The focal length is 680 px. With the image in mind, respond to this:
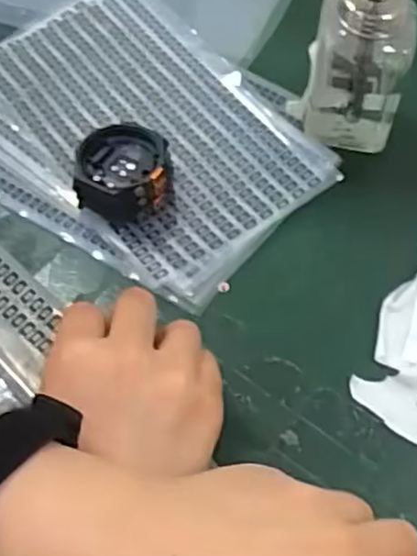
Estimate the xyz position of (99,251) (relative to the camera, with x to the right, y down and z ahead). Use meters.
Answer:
(-0.061, -0.014, 0.391)

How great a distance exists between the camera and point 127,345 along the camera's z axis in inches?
11.08

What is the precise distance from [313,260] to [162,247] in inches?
3.37

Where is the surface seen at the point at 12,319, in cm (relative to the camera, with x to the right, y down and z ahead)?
(-10.1, 2.2, 36.6)

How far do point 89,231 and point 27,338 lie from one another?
0.072 m

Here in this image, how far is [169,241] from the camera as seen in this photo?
0.384 m

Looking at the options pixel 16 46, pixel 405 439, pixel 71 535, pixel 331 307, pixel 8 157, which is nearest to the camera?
pixel 71 535

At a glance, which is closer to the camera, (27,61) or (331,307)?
(331,307)

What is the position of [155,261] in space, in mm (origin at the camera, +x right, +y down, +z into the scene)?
(-28, -9, 377)

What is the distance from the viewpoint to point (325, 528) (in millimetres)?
229

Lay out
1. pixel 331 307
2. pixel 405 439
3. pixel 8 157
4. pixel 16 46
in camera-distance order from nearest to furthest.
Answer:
pixel 405 439, pixel 331 307, pixel 8 157, pixel 16 46

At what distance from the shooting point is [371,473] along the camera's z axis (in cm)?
32.1

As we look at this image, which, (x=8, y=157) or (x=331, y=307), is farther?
(x=8, y=157)

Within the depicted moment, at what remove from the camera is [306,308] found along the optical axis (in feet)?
1.211

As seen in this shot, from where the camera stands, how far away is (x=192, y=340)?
0.310 metres

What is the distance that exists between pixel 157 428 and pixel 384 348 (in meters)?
0.143

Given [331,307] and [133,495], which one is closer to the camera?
[133,495]

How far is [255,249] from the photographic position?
15.11 inches

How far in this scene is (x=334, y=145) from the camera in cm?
41.9

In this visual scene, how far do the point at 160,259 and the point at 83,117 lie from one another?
0.121 meters

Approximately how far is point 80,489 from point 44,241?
20.5cm

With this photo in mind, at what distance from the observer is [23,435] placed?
23.7 centimetres
